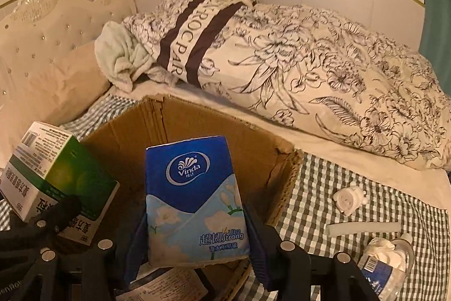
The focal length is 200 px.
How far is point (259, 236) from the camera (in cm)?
8.2
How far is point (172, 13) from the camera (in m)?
0.482
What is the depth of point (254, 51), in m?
0.391
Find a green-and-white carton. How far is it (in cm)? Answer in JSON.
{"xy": [49, 166], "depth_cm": 11.6}
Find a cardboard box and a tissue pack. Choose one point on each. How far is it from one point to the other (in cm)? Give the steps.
Cardboard box: at (266, 163), depth: about 23.3 cm
Tissue pack: at (194, 205), depth: about 10.2 cm
Gap in the image plane: about 8.7 cm
Depth gap = 23.3 - 10.2 = 13.1 cm
Distance = sqrt(gap in the image plane^2 + depth gap^2) = sqrt(8.7^2 + 13.1^2) = 15.7 cm
